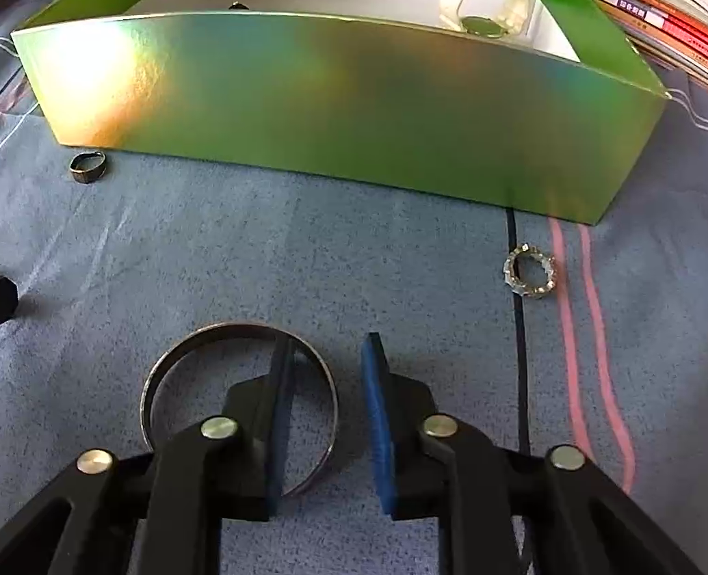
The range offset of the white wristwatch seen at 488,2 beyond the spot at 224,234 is 3.6 in.
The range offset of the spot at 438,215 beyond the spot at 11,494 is 2.8 in.
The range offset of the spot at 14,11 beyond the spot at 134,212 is 5.7 in.
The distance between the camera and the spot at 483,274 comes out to 6.0 in.
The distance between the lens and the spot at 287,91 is 5.3 in.
